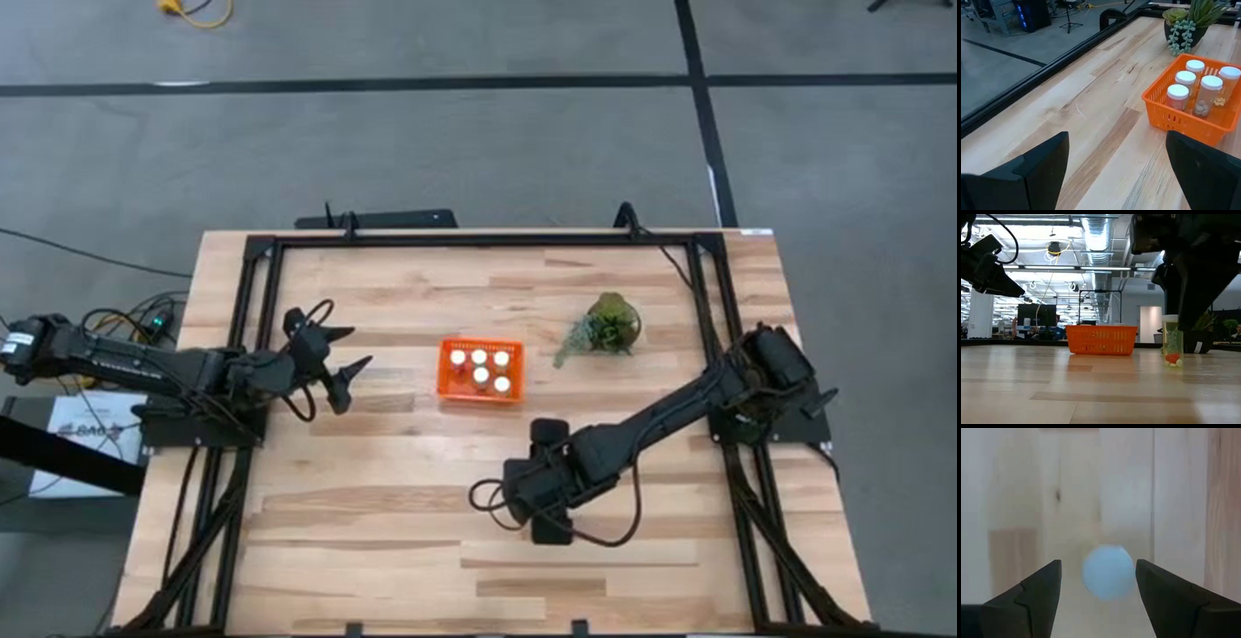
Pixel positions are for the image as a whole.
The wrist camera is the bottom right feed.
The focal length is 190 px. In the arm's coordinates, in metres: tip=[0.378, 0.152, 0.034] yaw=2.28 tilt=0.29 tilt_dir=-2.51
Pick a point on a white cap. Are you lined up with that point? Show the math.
White cap: pixel (1108, 572)
Where the gripper would land: (1100, 566)
Error right in the image: about 0.003 m
Error up in the image: about 0.000 m
Image right, in the arm's axes = (cos(yaw), sin(yaw)) = (cos(2.28), sin(2.28)) = (-0.651, 0.759)
Image up, in the arm's axes = (-sin(yaw), cos(yaw)) = (-0.759, -0.651)
Move = error right * image right + error up * image up = 0.003 * (-0.651, 0.759) + 0.000 * (-0.759, -0.651) = (-0.002, 0.002) m
Target = tip + move = (0.378, 0.152) + (-0.002, 0.002) = (0.376, 0.154) m
Distance to move = sqrt((-0.002)^2 + 0.002^2) = 0.003 m
Lined up (within 0.02 m)? 0.003 < 0.02, so yes
